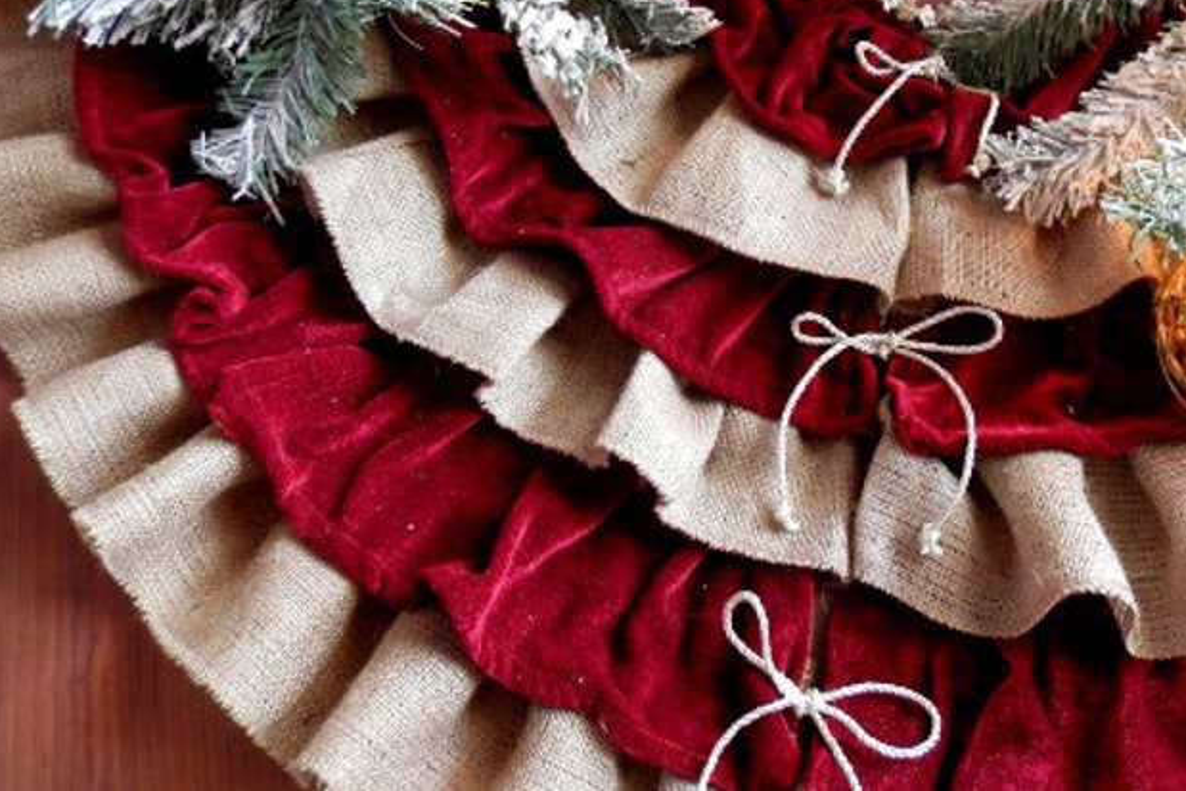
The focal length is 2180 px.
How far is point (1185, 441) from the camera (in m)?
1.087
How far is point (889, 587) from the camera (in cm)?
107.3
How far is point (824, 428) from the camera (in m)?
1.098
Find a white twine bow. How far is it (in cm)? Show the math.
Pixel: (886, 351)
Opposite edges: (775, 516), (966, 305)
Apparent size = √((966 − 775)² + (516 − 305)²) = 285 px
Physical size ≈ 14.4 cm
Depth = focal length × physical size ÷ apparent size = 2180 × 14.4 ÷ 285 = 110.1 cm
